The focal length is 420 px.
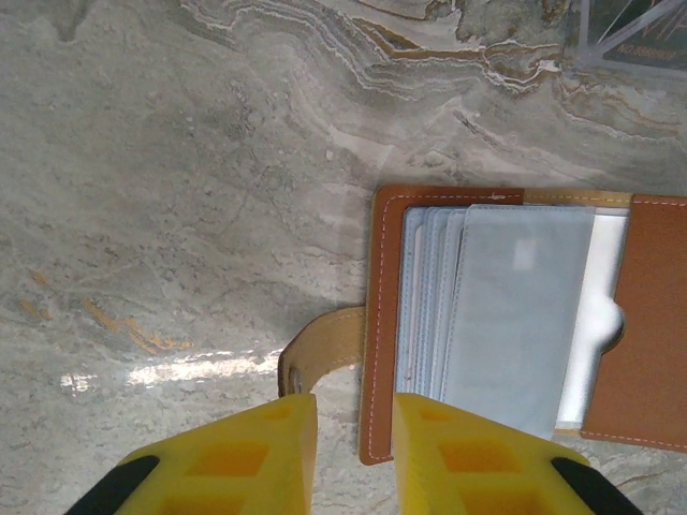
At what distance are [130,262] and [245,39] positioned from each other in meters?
0.07

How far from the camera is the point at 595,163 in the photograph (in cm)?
16.1

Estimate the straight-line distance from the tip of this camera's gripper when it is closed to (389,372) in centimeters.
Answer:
5.7

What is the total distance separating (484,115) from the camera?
142 millimetres

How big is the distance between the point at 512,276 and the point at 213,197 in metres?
0.10

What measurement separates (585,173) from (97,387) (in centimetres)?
18.5

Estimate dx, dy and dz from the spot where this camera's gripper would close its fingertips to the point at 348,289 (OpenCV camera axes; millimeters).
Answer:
(-1, -25, 50)

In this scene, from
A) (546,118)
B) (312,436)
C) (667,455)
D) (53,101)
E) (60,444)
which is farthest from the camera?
(667,455)

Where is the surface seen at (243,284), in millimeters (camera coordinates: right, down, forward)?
(-33, 8, 132)

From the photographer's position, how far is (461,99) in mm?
138

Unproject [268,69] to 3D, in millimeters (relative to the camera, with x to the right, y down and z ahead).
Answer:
(-23, -54, 119)

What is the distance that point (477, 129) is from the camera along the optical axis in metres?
0.14

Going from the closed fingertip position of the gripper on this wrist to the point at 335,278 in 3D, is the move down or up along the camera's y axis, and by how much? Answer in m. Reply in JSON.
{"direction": "up", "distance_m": 0.028}

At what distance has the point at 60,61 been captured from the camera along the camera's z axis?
10.4 cm

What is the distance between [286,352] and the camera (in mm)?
123

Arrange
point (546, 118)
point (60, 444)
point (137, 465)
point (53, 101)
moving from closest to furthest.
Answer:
point (137, 465), point (53, 101), point (60, 444), point (546, 118)

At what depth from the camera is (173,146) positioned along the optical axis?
116 mm

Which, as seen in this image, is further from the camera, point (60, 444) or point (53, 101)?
point (60, 444)

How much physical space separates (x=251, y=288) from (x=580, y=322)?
12.6 centimetres

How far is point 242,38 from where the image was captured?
0.12 m

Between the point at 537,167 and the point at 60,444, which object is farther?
the point at 537,167

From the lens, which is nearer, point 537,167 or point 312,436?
point 312,436

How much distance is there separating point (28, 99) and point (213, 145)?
45 millimetres

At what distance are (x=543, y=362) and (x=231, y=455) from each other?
128 millimetres

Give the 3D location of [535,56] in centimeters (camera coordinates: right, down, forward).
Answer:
(6.4, -6.9, 14.2)

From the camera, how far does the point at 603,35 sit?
0.487 ft

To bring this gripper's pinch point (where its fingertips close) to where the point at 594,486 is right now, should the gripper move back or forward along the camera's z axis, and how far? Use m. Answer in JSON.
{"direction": "back", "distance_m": 0.038}
